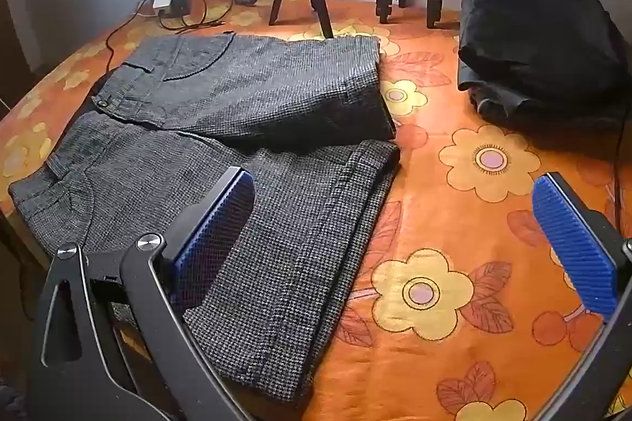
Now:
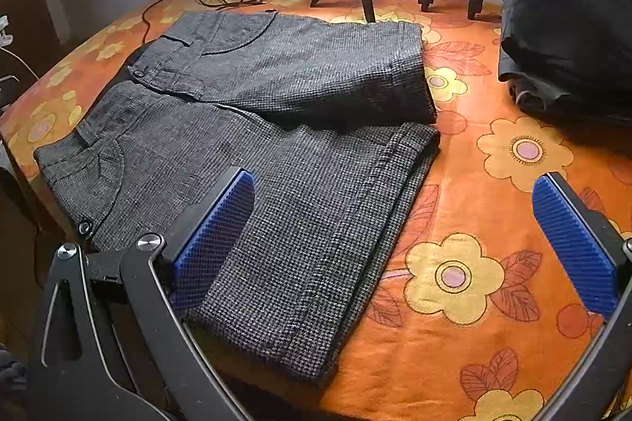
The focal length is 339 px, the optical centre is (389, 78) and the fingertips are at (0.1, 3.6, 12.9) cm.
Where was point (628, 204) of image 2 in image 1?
[601, 206]
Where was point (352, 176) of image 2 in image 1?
[313, 198]
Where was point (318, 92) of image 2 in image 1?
[274, 114]
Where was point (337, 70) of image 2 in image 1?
[293, 90]
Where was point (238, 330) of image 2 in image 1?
[212, 358]
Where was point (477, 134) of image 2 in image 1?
[438, 146]
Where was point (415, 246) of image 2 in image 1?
[381, 265]
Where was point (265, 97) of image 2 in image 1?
[224, 122]
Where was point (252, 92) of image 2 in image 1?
[212, 117]
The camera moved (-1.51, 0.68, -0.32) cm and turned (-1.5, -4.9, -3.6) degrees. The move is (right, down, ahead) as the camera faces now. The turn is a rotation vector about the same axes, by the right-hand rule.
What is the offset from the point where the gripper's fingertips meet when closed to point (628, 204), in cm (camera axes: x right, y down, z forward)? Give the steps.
In image 1: (601, 206)
Lens distortion: too large to triangulate
Estimated depth: about 24.6 cm
Right of the camera: about 22.8 cm
Down from the camera: about 12.0 cm
Offset = (right, down, depth) - fingertips = (22.8, 12.0, 24.6) - (0.1, 3.6, 12.9) = (22.7, 8.4, 11.7) cm
Between the fingers? no
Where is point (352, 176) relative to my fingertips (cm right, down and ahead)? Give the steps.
In image 1: (313, 198)
Lens distortion: too large to triangulate
Estimated depth: about 27.2 cm
Right of the camera: about -3.1 cm
Down from the camera: about 8.1 cm
Offset = (right, down, depth) - fingertips = (-3.1, 8.1, 27.2) - (0.1, 3.6, 12.9) = (-3.2, 4.5, 14.3) cm
Between the fingers? no
